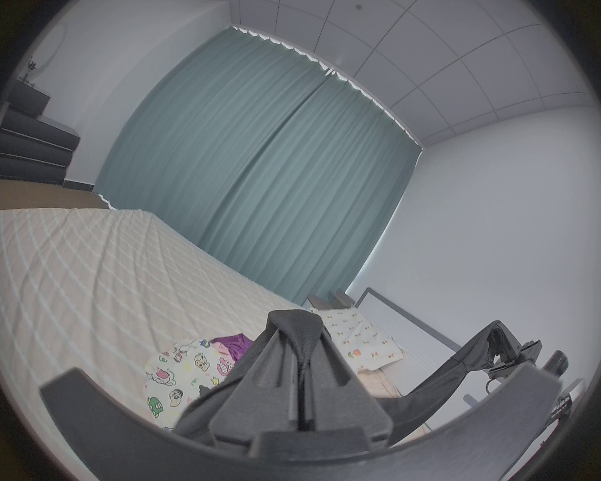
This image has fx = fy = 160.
What's the camera's distance to the surface at <427, 142>?

165 centimetres

Looking at this photo, what's the depth of the surface at <399, 355>?

78 centimetres

Compare the depth of the surface at <417, 327> and the surface at <355, 300>; which is closer to the camera?

the surface at <417, 327>

From the viewpoint of this shot, is the surface at <203, 257> under 50 centimetres away? Reply YES or NO.

NO

